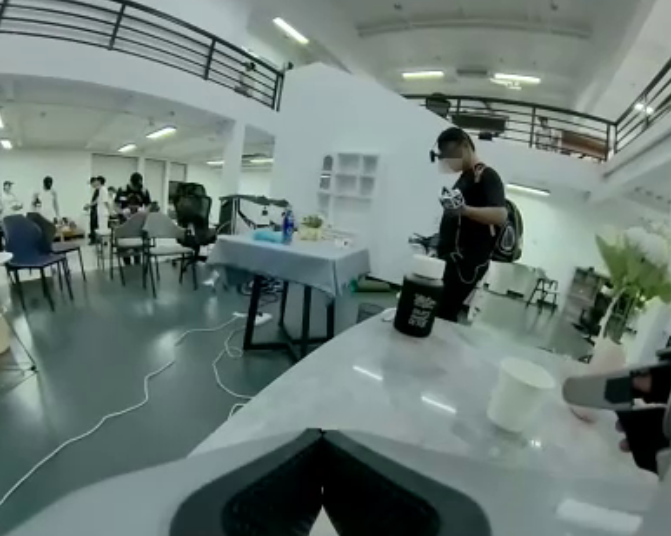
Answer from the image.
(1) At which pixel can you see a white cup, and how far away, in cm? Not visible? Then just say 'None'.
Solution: column 524, row 394, 25 centimeters
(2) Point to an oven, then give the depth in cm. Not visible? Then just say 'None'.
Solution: None
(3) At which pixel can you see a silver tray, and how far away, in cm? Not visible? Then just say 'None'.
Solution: None
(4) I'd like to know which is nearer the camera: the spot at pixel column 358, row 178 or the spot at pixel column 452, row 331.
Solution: spot at pixel column 452, row 331
